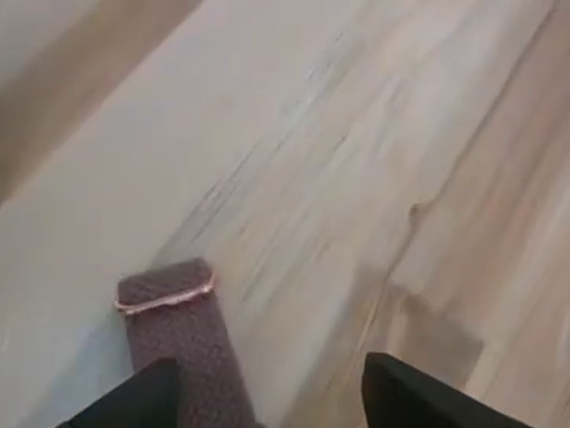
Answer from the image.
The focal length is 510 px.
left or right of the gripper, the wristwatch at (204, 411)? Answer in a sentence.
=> Measured against the claw, the wristwatch at (204, 411) lies left.
